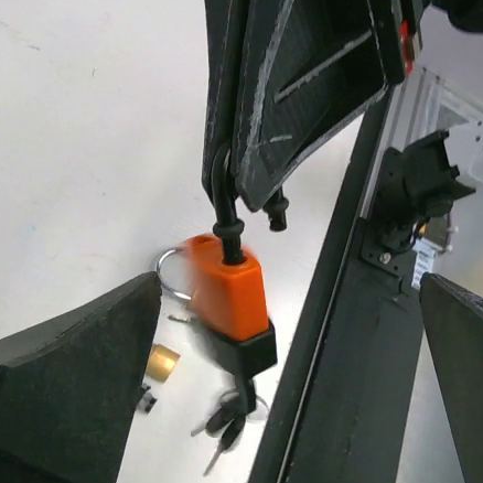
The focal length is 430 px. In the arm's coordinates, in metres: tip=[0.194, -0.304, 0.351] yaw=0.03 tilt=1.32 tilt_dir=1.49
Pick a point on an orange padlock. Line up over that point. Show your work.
Orange padlock: at (227, 292)
Spot straight below the gripper: (161, 371)
Offset right in the image: about -0.020 m (measured in the arm's xy plane; from this camera angle, the point appears right of the landing spot)
Offset up in the image: about -0.005 m (measured in the arm's xy plane; from this camera angle, the point appears above the landing spot)
Image right, in the arm's axes = (cos(yaw), sin(yaw)) = (cos(0.03), sin(0.03)) = (1.000, 0.030)
Image up, in the arm's axes = (-sin(yaw), cos(yaw)) = (-0.030, 1.000)
Move = offset right * image right + offset up * image up = -0.020 * (1.000, 0.030) + (-0.005) * (-0.030, 1.000) = (-0.020, -0.006) m
Target = tip + move = (0.194, -0.304) + (-0.020, -0.006) = (0.174, -0.310) m
Distance to move = sqrt((-0.020)^2 + (-0.006)^2) = 0.021 m
Lined up before the move (within 0.02 m)? 0.021 >= 0.02, so no
